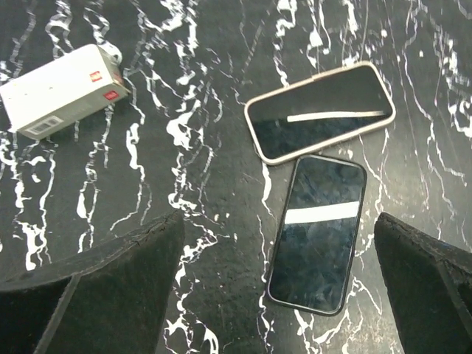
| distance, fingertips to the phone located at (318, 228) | 16.8 centimeters |
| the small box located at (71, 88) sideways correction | 21.8 centimeters to the left |
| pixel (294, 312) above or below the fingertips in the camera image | below |
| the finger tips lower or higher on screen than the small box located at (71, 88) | lower |
